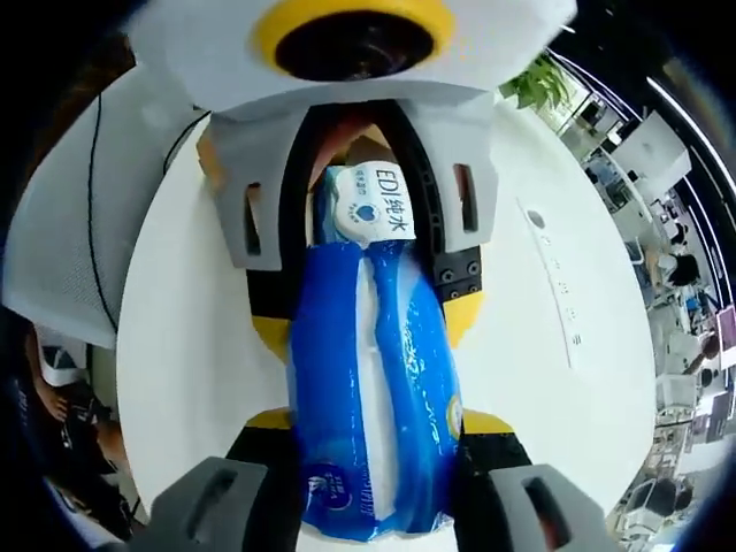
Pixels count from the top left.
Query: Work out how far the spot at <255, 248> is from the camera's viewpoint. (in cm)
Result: The range from the camera to the spot at <255, 248> is 8.4 centimeters.
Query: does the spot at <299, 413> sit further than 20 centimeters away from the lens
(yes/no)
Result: no
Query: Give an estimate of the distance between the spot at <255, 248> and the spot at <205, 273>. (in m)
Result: Measured in 3D, the distance from the spot at <255, 248> to the spot at <205, 273> is 0.166 meters.
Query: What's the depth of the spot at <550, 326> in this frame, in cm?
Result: From where the picture was taken, the spot at <550, 326> is about 26.6 centimeters away.
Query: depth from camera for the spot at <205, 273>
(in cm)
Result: The depth of the spot at <205, 273> is 19.5 centimeters.
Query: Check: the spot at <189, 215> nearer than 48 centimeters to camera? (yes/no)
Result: yes
